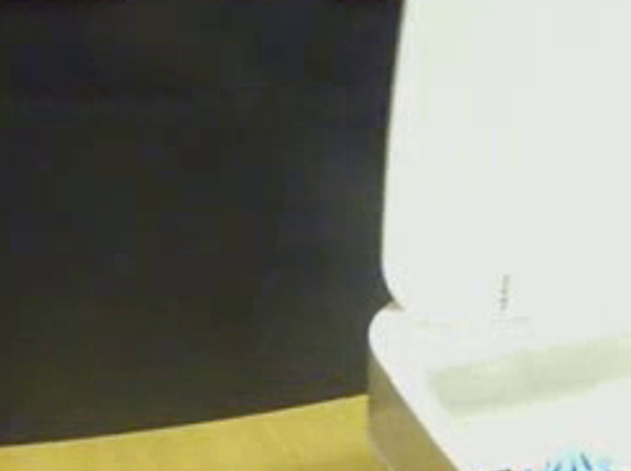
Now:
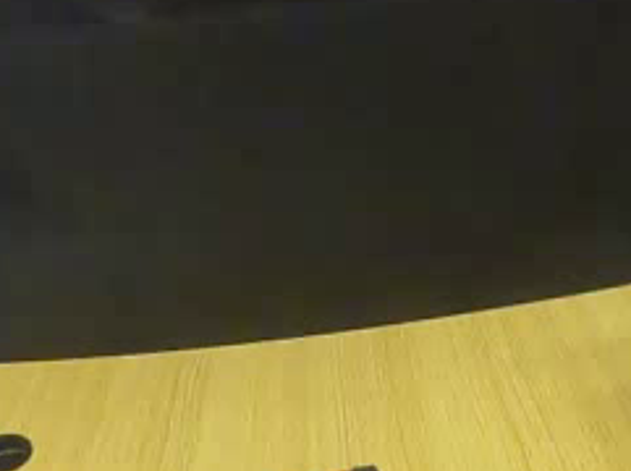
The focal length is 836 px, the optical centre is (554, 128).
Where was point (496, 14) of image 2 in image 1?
[76, 130]
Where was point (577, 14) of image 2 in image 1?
[167, 134]
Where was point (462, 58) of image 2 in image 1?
[38, 178]
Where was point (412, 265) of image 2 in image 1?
out of view
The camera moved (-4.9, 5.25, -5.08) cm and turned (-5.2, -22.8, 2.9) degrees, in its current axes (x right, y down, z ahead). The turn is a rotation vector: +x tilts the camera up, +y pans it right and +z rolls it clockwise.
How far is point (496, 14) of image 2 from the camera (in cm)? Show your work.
Match in image 1: (76, 130)
Lens distortion: too large to triangulate
Estimated depth ≈ 53.5 cm
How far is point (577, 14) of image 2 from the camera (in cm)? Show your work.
Match in image 1: (167, 134)
Lens distortion: too large to triangulate
Estimated depth ≈ 55.0 cm
